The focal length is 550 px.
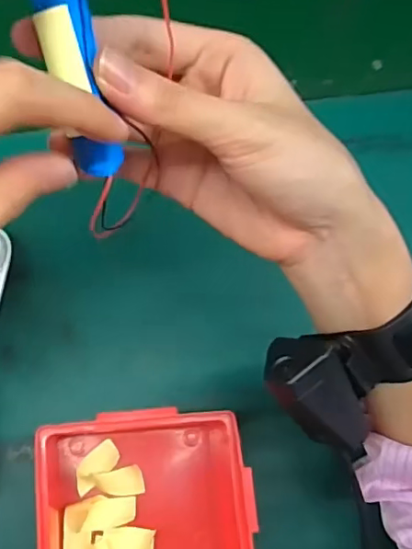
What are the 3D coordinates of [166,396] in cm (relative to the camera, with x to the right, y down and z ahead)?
(-2.8, 8.9, 38.6)

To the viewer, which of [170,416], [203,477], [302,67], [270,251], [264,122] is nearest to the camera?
[264,122]

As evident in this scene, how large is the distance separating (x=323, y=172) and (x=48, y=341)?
0.230 metres

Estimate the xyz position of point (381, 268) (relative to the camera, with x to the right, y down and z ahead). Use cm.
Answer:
(7.9, -0.1, 26.2)

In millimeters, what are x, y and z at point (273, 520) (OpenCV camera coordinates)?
(50, 181, 385)

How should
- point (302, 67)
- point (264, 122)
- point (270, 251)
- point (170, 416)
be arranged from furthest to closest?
1. point (302, 67)
2. point (170, 416)
3. point (270, 251)
4. point (264, 122)

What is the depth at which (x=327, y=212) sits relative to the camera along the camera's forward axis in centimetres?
24.3

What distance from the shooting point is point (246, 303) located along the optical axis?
15.05 inches

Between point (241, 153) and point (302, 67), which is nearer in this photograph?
point (241, 153)

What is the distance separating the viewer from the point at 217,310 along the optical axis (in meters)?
0.387

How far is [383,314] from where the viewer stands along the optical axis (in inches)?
10.64

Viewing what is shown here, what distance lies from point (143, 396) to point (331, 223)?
20.2cm

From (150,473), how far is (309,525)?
0.396 feet

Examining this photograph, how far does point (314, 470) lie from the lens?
1.248 ft

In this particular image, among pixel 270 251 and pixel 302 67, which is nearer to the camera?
pixel 270 251

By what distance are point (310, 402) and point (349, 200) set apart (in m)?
0.097

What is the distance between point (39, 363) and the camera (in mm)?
373

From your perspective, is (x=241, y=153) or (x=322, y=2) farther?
(x=322, y=2)

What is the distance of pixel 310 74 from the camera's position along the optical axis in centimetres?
49.5

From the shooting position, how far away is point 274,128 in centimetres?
22.2

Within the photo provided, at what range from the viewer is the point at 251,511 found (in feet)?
1.005

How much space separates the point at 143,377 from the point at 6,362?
0.321 feet

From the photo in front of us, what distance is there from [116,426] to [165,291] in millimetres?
112
